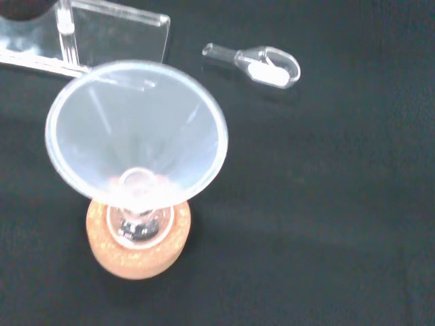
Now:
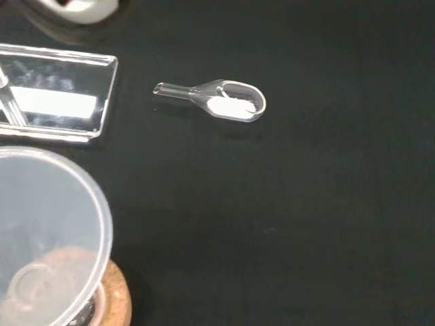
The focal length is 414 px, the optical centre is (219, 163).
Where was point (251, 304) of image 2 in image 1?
[284, 234]
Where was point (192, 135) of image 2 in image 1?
[234, 94]
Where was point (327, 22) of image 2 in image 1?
[351, 10]
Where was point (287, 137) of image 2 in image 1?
[316, 104]
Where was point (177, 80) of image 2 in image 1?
[222, 45]
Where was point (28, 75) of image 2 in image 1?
[92, 26]
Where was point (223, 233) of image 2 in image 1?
[262, 177]
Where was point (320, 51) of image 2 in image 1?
[345, 35]
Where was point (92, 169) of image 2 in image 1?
hidden
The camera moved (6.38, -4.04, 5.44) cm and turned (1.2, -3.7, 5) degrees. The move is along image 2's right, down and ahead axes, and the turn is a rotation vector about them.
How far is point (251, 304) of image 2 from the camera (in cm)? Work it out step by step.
In image 1: (284, 234)
Lens distortion: small
Without the rotation = (284, 234) rotated by (-1.2, 3.7, -5) degrees = (318, 237)
Disparity in x = 318 - 251 = 67 px
Pixels from centre = 318 - 219 = 99 px
Depth = (focal length * move right - pixels from centre * move ahead) / disparity = (414 * 6.38 - 99 * 5.44) / 67 = (2641.32 - 538.56) / 67 = 2102.76 / 67 = 31.4 cm
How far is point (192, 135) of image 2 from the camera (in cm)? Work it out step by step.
In image 1: (234, 94)
Lens distortion: small
Without the rotation = (234, 94) rotated by (-1.2, 3.7, -5) degrees = (255, 100)
Disparity in x = 255 - 192 = 63 px
Pixels from centre = 255 - 219 = 36 px
Depth = (focal length * move right - pixels from centre * move ahead) / disparity = (414 * 6.38 - 36 * 5.44) / 63 = (2641.32 - 195.84) / 63 = 2445.48 / 63 = 38.8 cm
